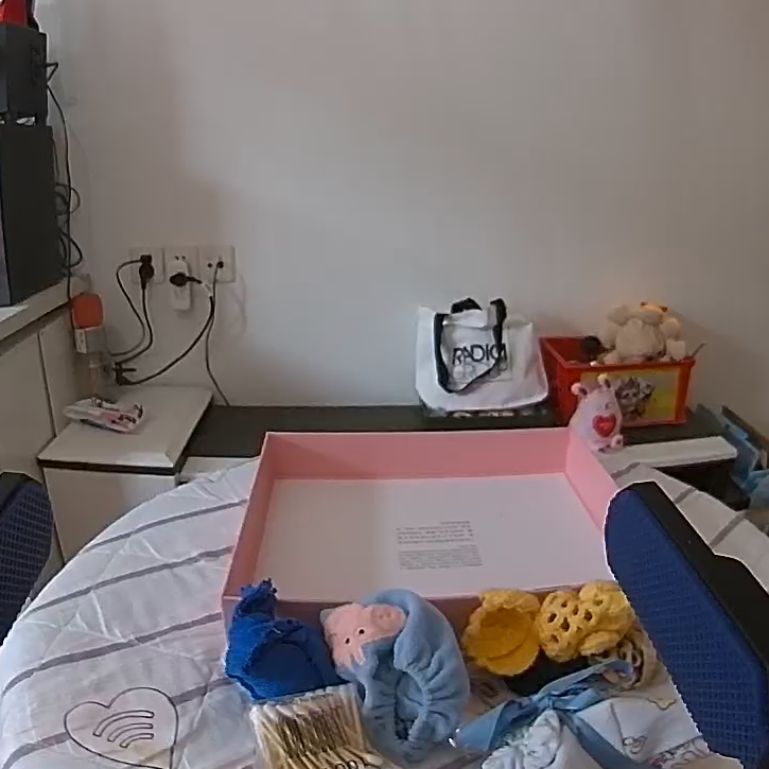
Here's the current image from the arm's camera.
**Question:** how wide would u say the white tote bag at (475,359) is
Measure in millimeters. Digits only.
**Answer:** 253

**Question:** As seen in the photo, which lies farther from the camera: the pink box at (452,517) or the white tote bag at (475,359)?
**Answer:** white tote bag

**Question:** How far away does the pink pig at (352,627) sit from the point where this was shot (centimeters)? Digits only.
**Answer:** 28.6

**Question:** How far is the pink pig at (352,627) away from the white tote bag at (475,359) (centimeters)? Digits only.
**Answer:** 106.9

